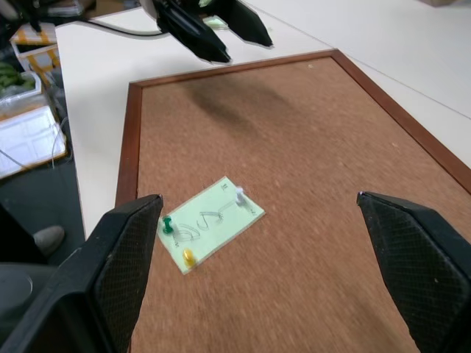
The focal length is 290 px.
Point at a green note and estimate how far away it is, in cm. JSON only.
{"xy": [208, 220], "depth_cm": 22.0}
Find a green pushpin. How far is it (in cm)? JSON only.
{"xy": [167, 220], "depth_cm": 21.3}
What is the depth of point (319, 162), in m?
0.256
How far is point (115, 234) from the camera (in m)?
0.070
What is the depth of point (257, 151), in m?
0.270
